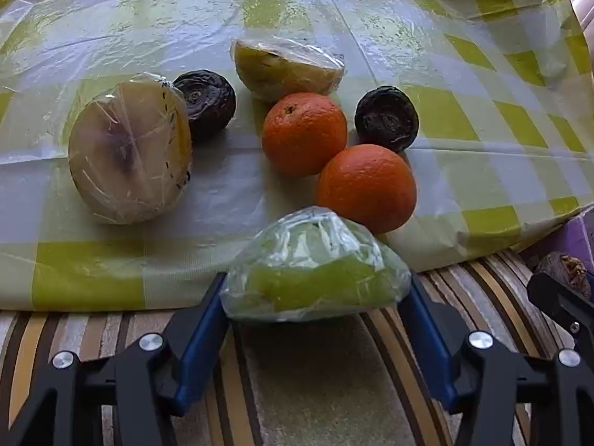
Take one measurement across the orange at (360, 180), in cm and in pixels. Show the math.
Real size ~ 4.1 cm
Opposite edges: (327, 164), (414, 207)
Size in pixels = sqrt((414 - 327)**2 + (207 - 164)**2) = 97 px
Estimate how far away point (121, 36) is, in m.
0.185
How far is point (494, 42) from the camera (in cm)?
36.8
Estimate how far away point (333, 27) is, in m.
0.252
